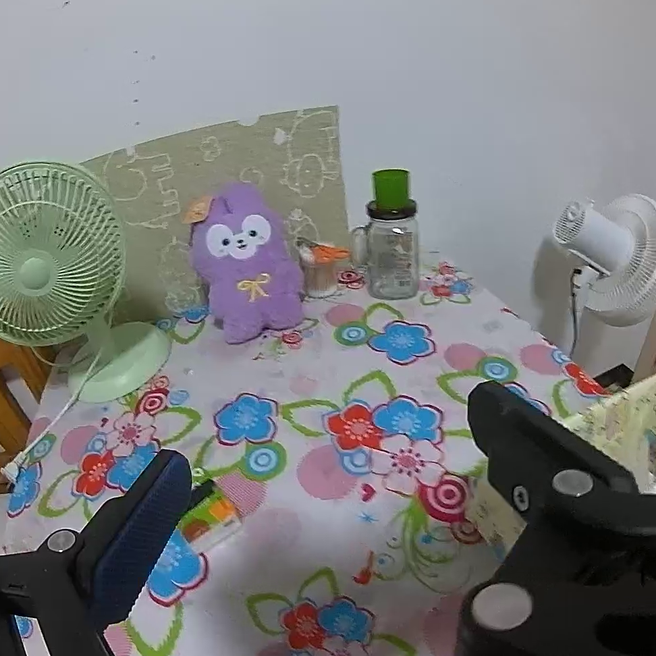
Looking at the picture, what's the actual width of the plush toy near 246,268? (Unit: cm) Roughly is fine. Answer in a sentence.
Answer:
The breadth of the plush toy near 246,268 is about 12 centimetres.
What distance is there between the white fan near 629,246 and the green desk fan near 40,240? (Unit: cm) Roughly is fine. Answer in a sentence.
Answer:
distance from the white fan near 629,246 to the green desk fan near 40,240 is roughly 93 centimetres
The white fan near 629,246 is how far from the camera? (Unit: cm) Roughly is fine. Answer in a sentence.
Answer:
In camera coordinates, the white fan near 629,246 has a depth of 68 centimetres.
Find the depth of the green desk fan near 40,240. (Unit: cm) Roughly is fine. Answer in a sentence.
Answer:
Relative to the camera, the green desk fan near 40,240 sits at a depth of 32 centimetres.
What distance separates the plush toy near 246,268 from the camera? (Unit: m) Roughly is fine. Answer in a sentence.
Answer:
The plush toy near 246,268 has a depth from the camera of 0.53 metres.
